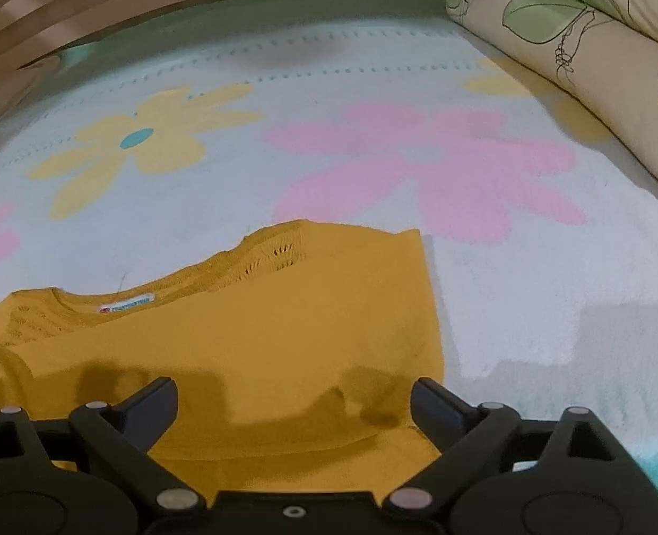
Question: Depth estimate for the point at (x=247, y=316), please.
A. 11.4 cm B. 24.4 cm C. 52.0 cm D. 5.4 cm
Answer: B

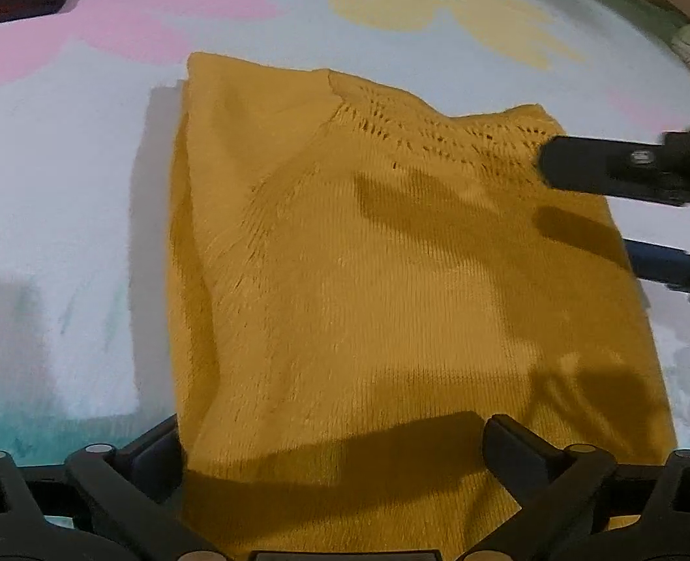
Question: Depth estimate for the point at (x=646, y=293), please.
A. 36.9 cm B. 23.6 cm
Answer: B

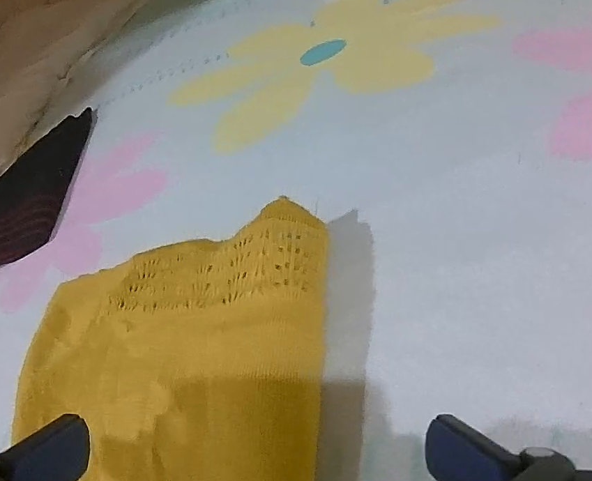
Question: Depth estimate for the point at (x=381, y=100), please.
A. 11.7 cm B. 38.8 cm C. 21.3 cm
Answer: B

